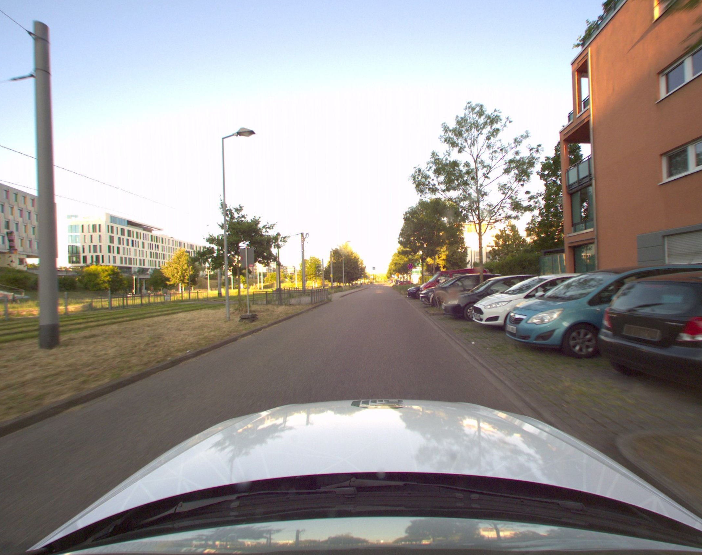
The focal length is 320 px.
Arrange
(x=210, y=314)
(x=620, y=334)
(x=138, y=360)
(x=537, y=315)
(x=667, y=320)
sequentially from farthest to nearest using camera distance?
(x=210, y=314), (x=138, y=360), (x=537, y=315), (x=620, y=334), (x=667, y=320)

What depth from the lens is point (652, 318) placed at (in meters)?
3.58

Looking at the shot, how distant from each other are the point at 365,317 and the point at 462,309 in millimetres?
3913

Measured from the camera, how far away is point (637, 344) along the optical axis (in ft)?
12.0

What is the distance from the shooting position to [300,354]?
266 inches

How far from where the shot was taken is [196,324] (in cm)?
1179

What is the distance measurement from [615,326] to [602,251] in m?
12.1

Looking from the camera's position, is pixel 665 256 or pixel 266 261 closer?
pixel 665 256

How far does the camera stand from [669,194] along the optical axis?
10.0 m

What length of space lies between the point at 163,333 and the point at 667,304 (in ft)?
36.6

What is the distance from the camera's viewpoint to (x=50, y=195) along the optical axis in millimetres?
8028

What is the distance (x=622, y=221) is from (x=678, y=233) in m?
2.44

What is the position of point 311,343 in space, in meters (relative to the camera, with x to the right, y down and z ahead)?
(-0.96, 1.62, 7.97)

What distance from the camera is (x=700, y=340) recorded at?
307 cm

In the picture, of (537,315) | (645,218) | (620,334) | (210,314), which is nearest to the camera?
(620,334)

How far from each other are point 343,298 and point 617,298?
23.3 meters

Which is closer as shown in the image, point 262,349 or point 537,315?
point 537,315

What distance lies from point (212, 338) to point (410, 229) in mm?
21328

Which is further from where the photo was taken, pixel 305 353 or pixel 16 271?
pixel 16 271

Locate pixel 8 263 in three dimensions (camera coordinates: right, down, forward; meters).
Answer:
(-63.28, -2.44, 63.59)

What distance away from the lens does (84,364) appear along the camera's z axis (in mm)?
6295

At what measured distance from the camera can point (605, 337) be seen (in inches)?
164

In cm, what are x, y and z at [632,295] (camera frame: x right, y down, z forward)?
(399, 26, 421)
